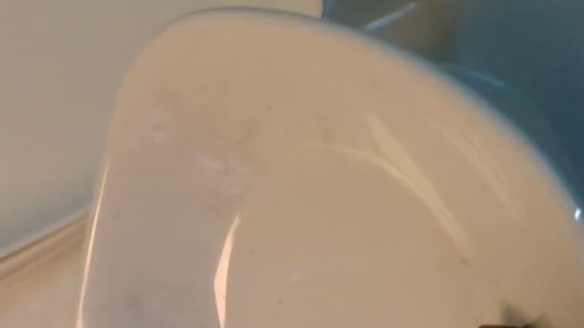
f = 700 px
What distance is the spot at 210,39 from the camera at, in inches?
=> 5.4 inches
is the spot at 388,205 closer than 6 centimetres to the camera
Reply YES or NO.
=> NO
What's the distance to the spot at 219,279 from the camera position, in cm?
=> 16.9 centimetres
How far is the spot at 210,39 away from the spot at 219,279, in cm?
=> 6.1 centimetres
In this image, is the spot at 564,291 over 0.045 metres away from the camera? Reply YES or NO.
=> YES
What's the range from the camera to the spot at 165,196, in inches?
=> 6.5 inches
